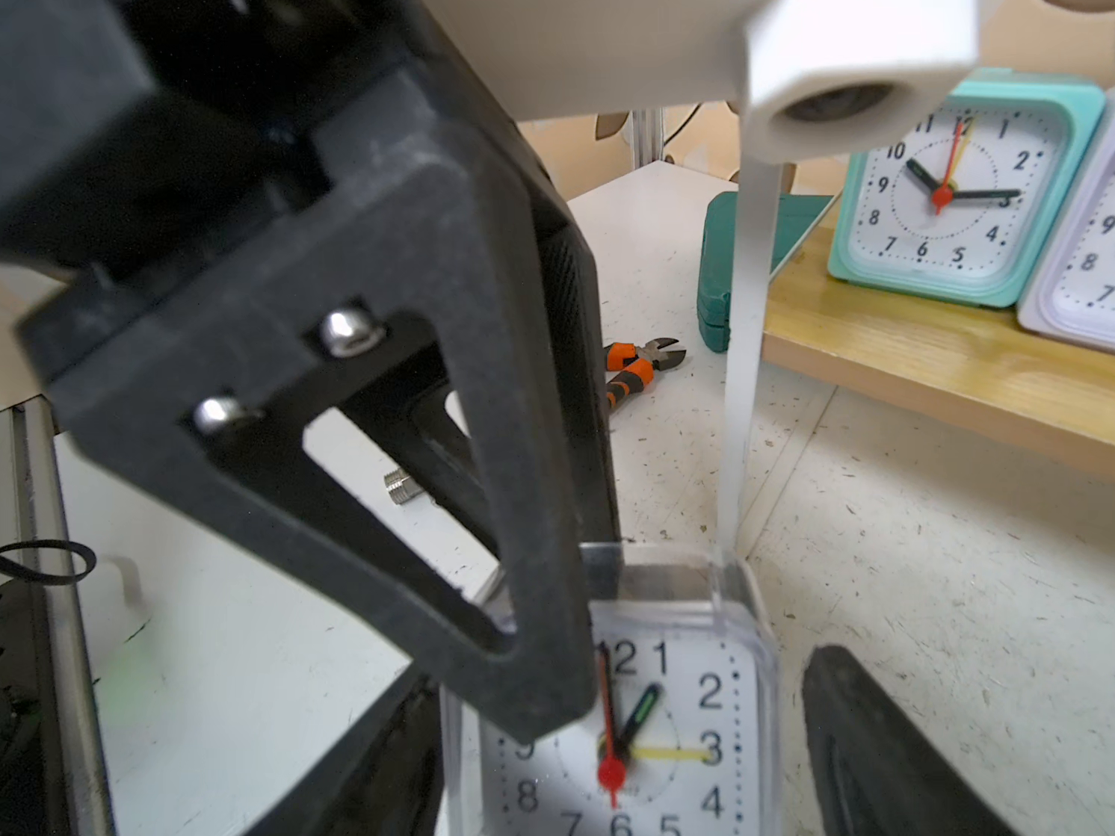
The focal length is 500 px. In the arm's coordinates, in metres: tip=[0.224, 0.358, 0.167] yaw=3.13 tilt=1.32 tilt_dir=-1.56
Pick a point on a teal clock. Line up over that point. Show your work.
Teal clock: at (950, 198)
Going straight down, the gripper lands at: (625, 685)
Gap right in the picture ≈ 0.103 m
Gap up in the picture ≈ 0.118 m
Picture right, in the arm's axes = (cos(yaw), sin(yaw)) = (cos(3.13), sin(3.13)) = (-1.000, 0.012)
Picture up, in the arm's axes = (-sin(yaw), cos(yaw)) = (-0.012, -1.000)
Move = gap right · picture right + gap up · picture up = 0.103 · (-1.000, 0.012) + 0.118 · (-0.012, -1.000) = (-0.104, -0.117) m
Goal = tip + move = (0.224, 0.358) + (-0.104, -0.117) = (0.120, 0.241) m
Length of the move = √((-0.104)² + (-0.117)²) = 0.157 m
Lined up before moving (within 0.02 m)? 0.157 ≥ 0.02, so no
